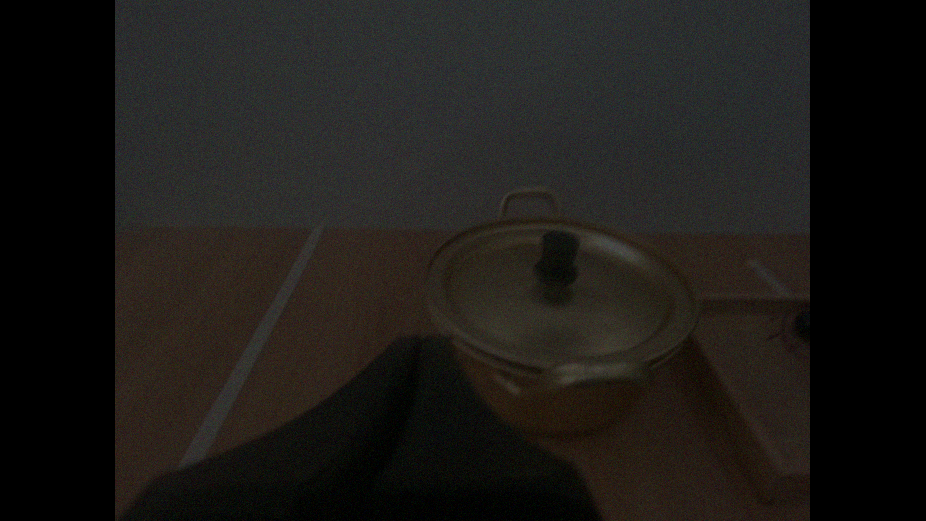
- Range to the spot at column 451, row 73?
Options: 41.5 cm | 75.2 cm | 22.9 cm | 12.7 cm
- 41.5 cm
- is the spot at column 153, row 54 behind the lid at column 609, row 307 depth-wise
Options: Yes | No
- Yes
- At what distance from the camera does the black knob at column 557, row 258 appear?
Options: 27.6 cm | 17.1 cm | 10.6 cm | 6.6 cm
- 27.6 cm
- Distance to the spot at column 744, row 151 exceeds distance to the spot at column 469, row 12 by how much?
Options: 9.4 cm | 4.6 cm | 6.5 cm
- 6.5 cm
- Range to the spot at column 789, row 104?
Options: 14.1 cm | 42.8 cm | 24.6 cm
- 42.8 cm
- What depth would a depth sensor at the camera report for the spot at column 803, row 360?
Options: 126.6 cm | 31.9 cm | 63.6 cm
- 31.9 cm
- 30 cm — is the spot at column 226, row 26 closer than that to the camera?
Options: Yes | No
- No
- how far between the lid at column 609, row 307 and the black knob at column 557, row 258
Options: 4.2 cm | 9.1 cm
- 4.2 cm
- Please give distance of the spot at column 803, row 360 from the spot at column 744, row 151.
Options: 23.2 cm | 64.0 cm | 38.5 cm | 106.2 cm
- 23.2 cm
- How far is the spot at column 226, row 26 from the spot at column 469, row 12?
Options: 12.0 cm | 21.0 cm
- 21.0 cm
